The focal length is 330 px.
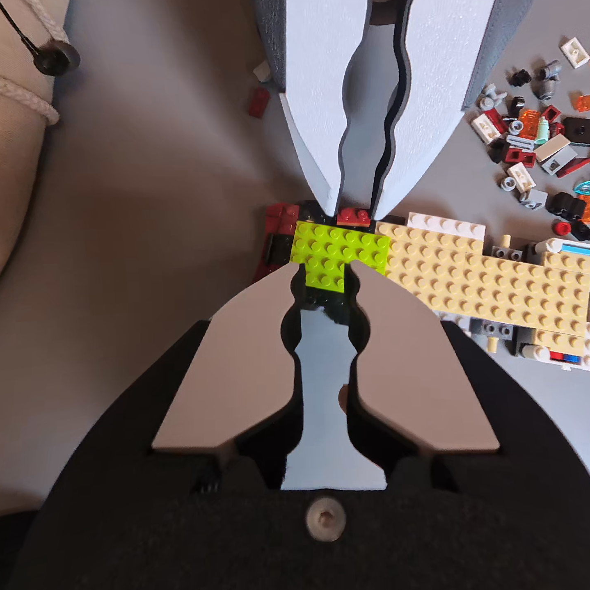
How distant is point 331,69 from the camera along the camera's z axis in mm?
114

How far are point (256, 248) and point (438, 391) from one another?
141 mm

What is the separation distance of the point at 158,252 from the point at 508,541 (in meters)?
0.20

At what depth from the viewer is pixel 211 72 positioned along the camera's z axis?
20.4 centimetres

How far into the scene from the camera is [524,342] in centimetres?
16.4

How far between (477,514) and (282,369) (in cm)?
4.7

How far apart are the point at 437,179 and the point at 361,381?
0.16 meters

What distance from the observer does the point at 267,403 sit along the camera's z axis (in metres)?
0.07

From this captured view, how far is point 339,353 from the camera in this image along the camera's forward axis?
18.4cm

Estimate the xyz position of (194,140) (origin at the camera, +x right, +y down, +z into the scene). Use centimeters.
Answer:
(-5.7, -9.2, 20.1)

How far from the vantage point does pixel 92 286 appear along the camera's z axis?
20.1 cm

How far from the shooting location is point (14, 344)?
0.20 m

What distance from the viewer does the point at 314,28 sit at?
0.352 ft

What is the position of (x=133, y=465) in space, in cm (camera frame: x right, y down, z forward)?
(-2.9, 3.1, 6.4)

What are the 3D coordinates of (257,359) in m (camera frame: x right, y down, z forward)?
(-0.009, 0.016, 0.084)

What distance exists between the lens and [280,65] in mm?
115

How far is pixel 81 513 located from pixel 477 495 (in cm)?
6.5
